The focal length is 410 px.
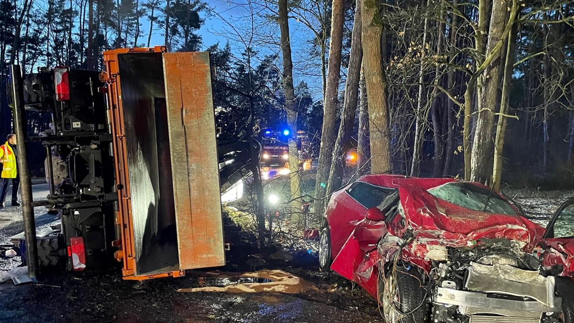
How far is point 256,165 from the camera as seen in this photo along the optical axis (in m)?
6.60

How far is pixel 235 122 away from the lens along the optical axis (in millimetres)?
6828

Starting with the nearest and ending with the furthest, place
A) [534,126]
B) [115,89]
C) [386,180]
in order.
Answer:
[115,89] → [386,180] → [534,126]

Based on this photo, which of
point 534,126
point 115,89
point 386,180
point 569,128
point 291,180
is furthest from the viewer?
point 534,126

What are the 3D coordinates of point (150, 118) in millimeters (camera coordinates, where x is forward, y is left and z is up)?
(6101, 2001, 634)

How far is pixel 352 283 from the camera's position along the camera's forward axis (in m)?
5.21

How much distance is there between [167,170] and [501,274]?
16.2 ft

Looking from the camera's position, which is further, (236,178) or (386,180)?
(236,178)

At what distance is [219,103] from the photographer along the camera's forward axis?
692 cm

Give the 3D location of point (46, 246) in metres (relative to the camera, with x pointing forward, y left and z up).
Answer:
(4.75, 2.73, -0.96)

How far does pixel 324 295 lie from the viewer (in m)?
4.88

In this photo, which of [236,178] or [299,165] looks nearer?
[236,178]

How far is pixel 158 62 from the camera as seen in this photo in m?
4.81

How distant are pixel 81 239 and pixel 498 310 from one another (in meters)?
4.16

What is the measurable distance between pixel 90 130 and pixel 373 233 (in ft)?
10.6

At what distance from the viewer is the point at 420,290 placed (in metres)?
3.62

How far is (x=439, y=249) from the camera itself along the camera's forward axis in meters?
3.55

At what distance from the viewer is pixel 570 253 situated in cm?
368

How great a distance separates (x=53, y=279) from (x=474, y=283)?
4.69 metres

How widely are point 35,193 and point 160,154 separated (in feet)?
29.9

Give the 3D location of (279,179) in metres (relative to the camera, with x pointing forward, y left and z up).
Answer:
(8.57, 0.15, -0.38)

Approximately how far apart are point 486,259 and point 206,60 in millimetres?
3262

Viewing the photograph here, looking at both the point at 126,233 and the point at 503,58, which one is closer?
the point at 126,233
